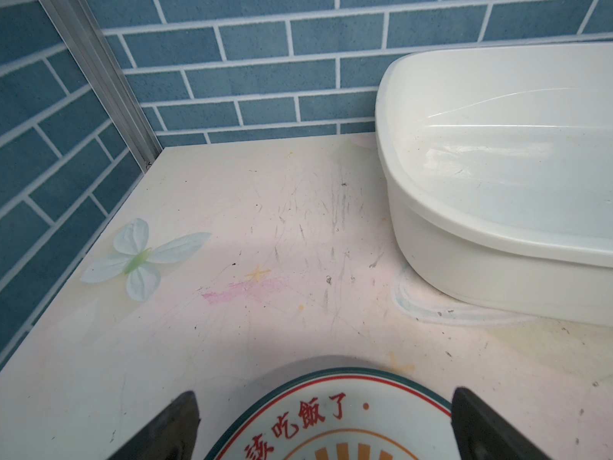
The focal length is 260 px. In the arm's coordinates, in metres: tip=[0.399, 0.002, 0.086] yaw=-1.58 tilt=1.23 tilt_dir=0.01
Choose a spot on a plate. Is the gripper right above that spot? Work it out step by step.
Plate: pixel (346, 413)
Spot straight below the gripper: (326, 440)
Gap right in the picture ≈ 0.012 m
Gap up in the picture ≈ 0.012 m
Picture right, in the arm's axes = (cos(yaw), sin(yaw)) = (cos(-1.58), sin(-1.58)) = (-0.009, -1.000)
Picture up, in the arm's axes = (-sin(yaw), cos(yaw)) = (1.000, -0.009)
Move = gap right × picture right + gap up × picture up = 0.012 × (-0.009, -1.000) + 0.012 × (1.000, -0.009) = (0.012, -0.012) m
Goal = tip + move = (0.399, 0.002) + (0.012, -0.012) = (0.411, -0.010) m
Distance to move = √(0.012² + (-0.012)²) = 0.017 m
Lined up (within 0.02 m)? 0.017 < 0.02, so yes
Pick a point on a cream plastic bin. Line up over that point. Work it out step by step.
Cream plastic bin: pixel (541, 146)
Spot straight below the gripper: (326, 440)
Gap right in the picture ≈ 0.272 m
Gap up in the picture ≈ 0.280 m
Picture right, in the arm's axes = (cos(yaw), sin(yaw)) = (cos(-1.58), sin(-1.58)) = (-0.009, -1.000)
Picture up, in the arm's axes = (-sin(yaw), cos(yaw)) = (1.000, -0.009)
Move = gap right × picture right + gap up × picture up = 0.272 × (-0.009, -1.000) + 0.280 × (1.000, -0.009) = (0.278, -0.275) m
Goal = tip + move = (0.399, 0.002) + (0.278, -0.275) = (0.677, -0.273) m
Distance to move = √(0.278² + (-0.275)²) = 0.391 m
Already lined up (within 0.02 m)? 0.391 ≥ 0.02, so no
